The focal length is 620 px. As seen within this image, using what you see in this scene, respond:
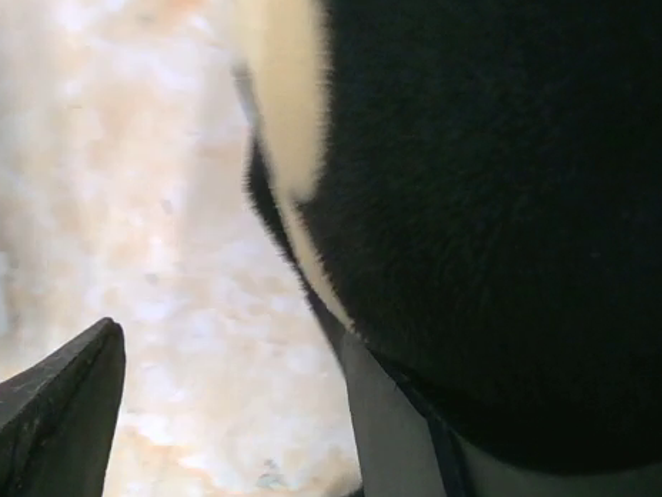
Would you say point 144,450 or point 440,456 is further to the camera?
point 144,450

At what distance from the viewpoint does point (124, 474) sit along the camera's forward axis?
26.3cm

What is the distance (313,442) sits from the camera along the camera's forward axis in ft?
0.789

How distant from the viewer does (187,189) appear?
10.02 inches

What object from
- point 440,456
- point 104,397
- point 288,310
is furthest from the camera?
point 288,310

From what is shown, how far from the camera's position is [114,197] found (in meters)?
0.264

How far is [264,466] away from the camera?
24.6 cm

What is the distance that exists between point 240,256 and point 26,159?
12.1 centimetres

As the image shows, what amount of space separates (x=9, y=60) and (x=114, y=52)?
0.203ft

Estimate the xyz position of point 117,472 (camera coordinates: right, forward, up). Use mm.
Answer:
(-95, 265, -99)

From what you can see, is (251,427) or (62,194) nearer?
(251,427)

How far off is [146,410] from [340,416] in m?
0.086

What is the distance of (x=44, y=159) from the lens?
27.5 cm

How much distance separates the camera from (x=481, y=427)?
3.36 inches

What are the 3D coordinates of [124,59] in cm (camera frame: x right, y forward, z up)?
(-9.2, 26.3, 8.4)

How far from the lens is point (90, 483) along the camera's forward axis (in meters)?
0.110

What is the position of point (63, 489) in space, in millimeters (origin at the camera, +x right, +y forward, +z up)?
(-42, 92, -38)

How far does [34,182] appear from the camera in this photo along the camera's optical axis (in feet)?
0.905

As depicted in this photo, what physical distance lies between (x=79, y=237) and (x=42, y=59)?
0.087 m

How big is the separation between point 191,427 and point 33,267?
0.108 meters

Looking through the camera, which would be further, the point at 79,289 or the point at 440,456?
the point at 79,289

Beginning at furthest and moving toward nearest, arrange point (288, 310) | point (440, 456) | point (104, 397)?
point (288, 310) → point (104, 397) → point (440, 456)

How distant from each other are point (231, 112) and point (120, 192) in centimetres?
6.2
